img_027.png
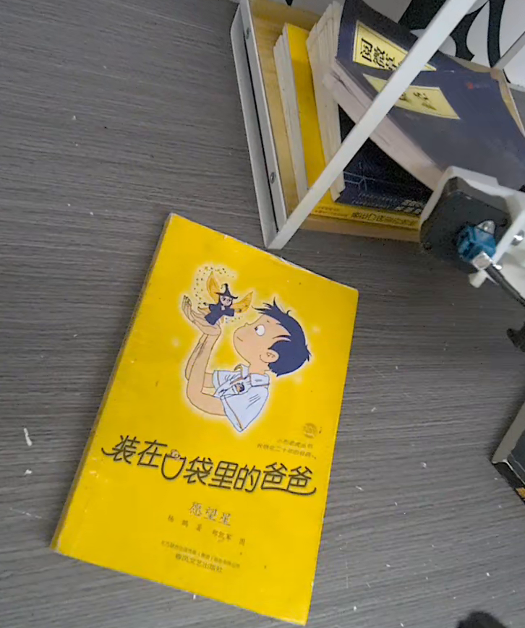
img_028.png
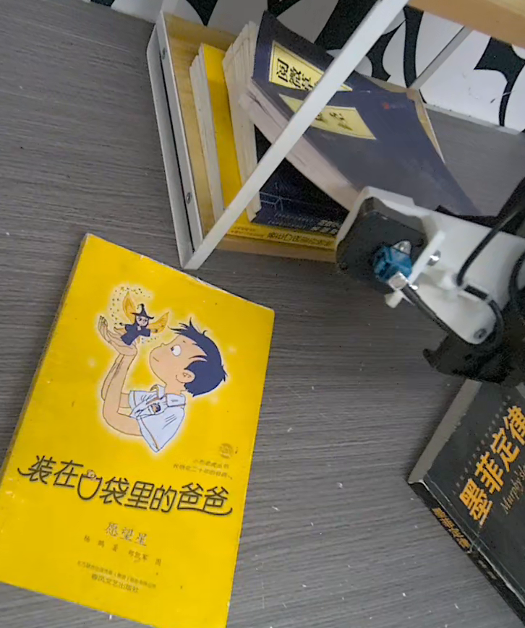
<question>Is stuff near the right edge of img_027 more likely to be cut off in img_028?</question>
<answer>no</answer>
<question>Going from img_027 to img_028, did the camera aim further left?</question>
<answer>no</answer>
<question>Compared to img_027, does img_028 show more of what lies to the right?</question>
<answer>yes</answer>
